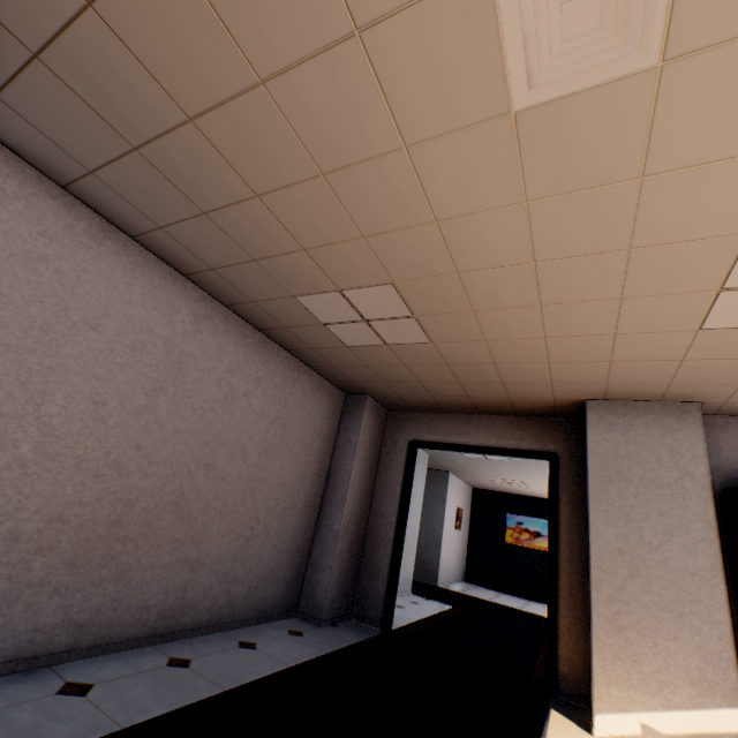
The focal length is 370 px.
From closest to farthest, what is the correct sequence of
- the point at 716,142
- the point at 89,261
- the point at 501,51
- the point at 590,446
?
the point at 501,51, the point at 716,142, the point at 89,261, the point at 590,446

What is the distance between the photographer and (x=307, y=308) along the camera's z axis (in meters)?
3.49

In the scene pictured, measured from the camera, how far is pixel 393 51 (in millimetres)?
1455

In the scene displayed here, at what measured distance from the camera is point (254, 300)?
140 inches

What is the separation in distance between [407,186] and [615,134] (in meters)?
0.95

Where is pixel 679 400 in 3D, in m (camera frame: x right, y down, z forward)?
(3.17, 0.32, 3.77)

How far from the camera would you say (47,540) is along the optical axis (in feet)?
8.18

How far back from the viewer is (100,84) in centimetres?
182

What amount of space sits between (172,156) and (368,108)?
1.23 metres

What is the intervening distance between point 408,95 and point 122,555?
11.9ft

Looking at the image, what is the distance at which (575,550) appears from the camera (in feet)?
13.9

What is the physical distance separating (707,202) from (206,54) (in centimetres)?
240

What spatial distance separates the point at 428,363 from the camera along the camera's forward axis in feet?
13.5

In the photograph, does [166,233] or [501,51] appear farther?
[166,233]

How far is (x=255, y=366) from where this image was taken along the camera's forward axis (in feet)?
13.6

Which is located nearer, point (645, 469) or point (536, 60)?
point (536, 60)

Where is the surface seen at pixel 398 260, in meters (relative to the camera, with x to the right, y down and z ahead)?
(0.21, -0.77, 2.60)

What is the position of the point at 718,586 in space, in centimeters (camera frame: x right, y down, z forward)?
(297, 185, 313)

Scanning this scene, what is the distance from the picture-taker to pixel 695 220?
73.9 inches

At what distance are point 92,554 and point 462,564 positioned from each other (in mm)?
11781

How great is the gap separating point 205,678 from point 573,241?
3.90m

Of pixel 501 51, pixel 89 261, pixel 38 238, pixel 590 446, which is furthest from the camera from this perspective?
pixel 590 446
